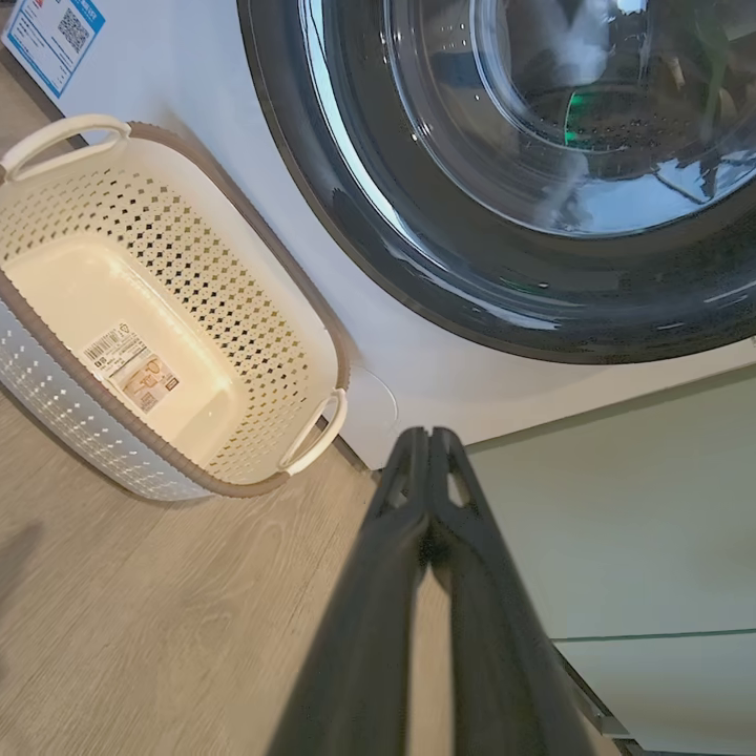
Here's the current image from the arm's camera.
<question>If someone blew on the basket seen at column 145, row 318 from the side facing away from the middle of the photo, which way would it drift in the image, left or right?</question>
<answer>Right</answer>
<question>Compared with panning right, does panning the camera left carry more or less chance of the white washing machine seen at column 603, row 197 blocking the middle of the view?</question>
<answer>Less</answer>
